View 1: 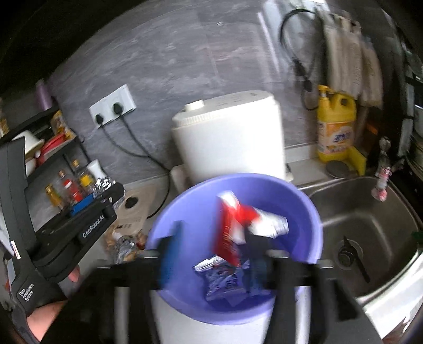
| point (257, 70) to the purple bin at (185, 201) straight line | 38.7 cm. |
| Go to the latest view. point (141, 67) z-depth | 34.8 cm. |
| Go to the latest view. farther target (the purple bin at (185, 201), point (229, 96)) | Point (229, 96). |
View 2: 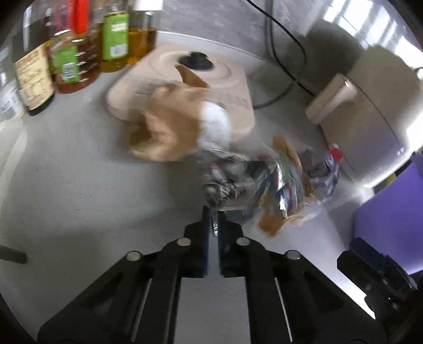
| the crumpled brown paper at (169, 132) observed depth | 11.6 cm. |
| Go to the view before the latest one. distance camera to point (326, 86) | 33.1 cm. |
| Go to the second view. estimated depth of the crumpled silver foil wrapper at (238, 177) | 11.1 cm. |
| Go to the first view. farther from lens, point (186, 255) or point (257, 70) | Point (257, 70). |
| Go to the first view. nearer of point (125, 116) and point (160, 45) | Point (160, 45). |
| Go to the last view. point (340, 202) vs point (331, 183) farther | Point (340, 202). |
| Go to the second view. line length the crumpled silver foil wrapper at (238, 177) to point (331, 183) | 11.7 cm. |
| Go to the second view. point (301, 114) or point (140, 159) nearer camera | Point (140, 159). |
